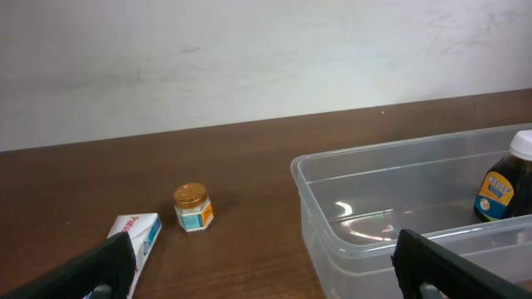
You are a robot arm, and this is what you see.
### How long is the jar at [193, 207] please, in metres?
0.059 m

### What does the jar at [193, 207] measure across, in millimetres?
41 mm

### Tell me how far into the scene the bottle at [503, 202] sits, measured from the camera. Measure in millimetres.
289 mm

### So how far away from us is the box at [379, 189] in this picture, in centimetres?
32.3 cm

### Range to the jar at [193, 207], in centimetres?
31.8 cm

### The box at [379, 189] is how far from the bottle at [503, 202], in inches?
5.0 in

